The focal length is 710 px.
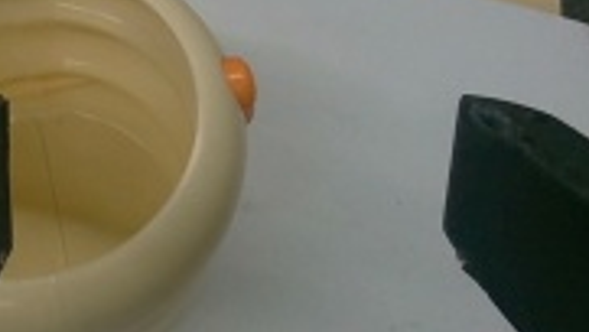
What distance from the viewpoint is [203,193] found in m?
0.154

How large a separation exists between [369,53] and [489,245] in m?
0.204

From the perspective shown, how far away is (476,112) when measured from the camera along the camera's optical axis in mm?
100

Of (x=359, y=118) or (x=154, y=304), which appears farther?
(x=359, y=118)

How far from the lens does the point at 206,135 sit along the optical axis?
157 millimetres

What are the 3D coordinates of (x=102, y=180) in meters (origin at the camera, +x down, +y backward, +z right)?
(0.005, -0.243, -0.067)

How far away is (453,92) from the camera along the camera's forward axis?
29.5 centimetres

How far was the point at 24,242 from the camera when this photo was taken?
0.758 feet

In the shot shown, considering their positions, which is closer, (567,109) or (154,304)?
(154,304)

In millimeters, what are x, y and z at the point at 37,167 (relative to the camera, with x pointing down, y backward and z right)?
(1, -238, -90)

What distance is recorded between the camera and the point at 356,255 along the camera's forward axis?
0.854 ft

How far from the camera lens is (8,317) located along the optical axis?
0.137 meters

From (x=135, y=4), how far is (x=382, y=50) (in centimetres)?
14.5

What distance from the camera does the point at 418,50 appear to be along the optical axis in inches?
11.77

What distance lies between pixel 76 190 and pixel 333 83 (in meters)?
0.109

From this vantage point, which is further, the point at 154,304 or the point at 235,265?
the point at 235,265

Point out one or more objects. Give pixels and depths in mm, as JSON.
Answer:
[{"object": "small orange knob", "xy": [235, 89], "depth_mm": 171}]
